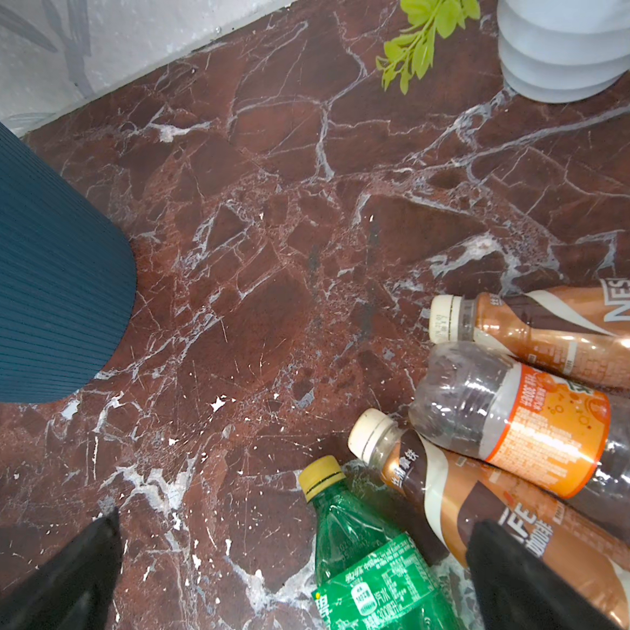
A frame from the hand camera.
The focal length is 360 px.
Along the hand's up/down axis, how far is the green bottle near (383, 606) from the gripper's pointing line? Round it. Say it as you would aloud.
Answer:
down by thirteen centimetres
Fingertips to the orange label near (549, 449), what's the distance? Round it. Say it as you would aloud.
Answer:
sixteen centimetres
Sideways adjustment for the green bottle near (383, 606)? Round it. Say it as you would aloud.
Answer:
right by five centimetres
